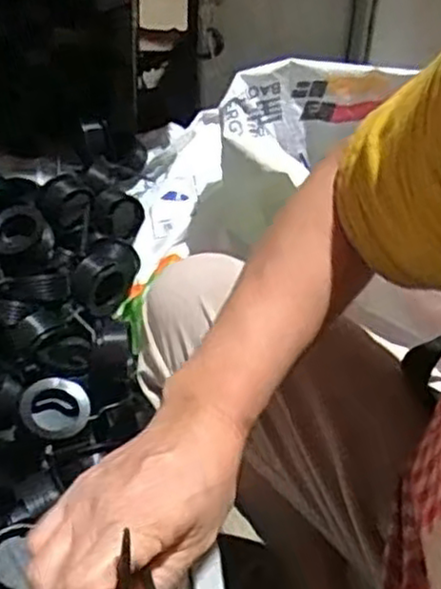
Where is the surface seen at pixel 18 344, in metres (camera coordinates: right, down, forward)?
(-0.197, 0.049, 0.723)

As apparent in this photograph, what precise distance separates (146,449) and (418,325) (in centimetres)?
36.0

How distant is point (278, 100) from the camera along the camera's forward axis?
827 millimetres

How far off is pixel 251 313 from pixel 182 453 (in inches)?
3.65

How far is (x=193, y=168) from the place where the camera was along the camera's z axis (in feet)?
2.971

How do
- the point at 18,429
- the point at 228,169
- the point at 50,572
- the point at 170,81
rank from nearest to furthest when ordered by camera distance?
the point at 50,572 < the point at 18,429 < the point at 228,169 < the point at 170,81

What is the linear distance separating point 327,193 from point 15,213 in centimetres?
43.6

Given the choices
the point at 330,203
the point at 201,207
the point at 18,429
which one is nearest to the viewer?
the point at 330,203

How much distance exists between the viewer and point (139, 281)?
80.9 centimetres

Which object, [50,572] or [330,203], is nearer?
[50,572]

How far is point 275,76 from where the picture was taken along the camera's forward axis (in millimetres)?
809

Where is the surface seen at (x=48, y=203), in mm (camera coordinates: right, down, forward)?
(-184, -98, 783)

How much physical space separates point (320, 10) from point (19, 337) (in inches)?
27.62

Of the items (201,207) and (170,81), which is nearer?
(201,207)

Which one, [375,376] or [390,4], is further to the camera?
[390,4]

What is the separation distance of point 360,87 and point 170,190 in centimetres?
26.2

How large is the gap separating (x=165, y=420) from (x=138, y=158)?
0.615 m

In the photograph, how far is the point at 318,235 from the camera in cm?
42.5

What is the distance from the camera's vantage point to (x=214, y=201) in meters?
0.873

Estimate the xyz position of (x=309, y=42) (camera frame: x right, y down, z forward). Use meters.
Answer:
(0.140, -0.401, 1.113)

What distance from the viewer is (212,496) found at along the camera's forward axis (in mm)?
353

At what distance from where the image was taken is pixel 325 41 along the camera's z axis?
1.126m

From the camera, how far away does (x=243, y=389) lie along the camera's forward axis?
39.0cm
